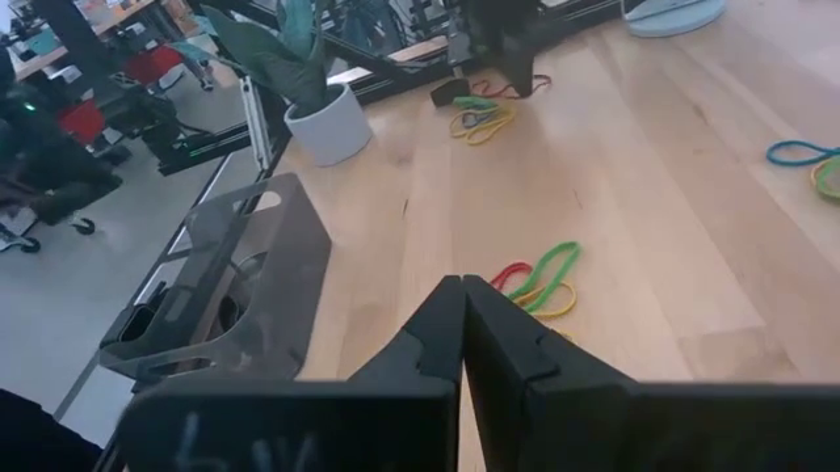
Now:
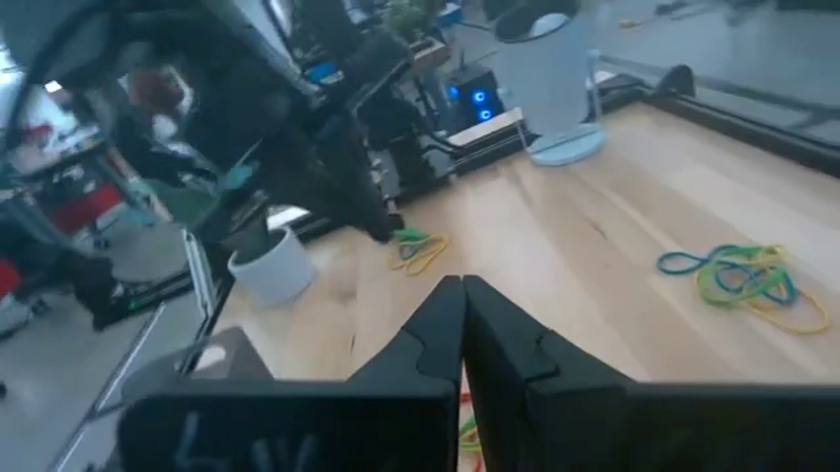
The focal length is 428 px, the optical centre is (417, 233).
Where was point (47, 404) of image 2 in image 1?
[128, 243]
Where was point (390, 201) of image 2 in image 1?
[457, 66]
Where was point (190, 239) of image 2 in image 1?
[248, 89]
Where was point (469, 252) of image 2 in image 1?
[541, 124]
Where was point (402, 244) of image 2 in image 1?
[465, 112]
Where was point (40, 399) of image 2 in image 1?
[122, 238]
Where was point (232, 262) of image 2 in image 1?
[289, 116]
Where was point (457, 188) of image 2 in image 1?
[534, 57]
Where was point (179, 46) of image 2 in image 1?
moved
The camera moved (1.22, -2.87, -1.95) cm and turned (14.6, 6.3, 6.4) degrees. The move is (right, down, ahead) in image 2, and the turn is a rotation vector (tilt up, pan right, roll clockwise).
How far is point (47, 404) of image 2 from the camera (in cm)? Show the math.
Same point in image 1: (128, 243)
Lens distortion: small
Corrected for the turn = (128, 243) rotated by (-14.6, -6.3, -6.4) degrees = (45, 402)
Parallax in x = 45 − 47 = -2 px, too small to triangulate
Depth ≈ 260.2 cm
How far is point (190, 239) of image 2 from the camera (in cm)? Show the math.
Same point in image 1: (248, 89)
Lens distortion: small
Corrected for the turn = (248, 89) rotated by (-14.6, -6.3, -6.4) degrees = (191, 221)
Parallax in y = 221 − 239 = -18 px
Pixels from centre = 221 − 233 = -12 px
Depth = (focal length × move down − pixels from centre × move ahead) ÷ parallax = (428 × (-2.87) − (-12) × (-1.95)) ÷ (-18) = (-1228.36 − 23.4) ÷ (-18) = -1251.76 ÷ (-18) = 69.5 cm
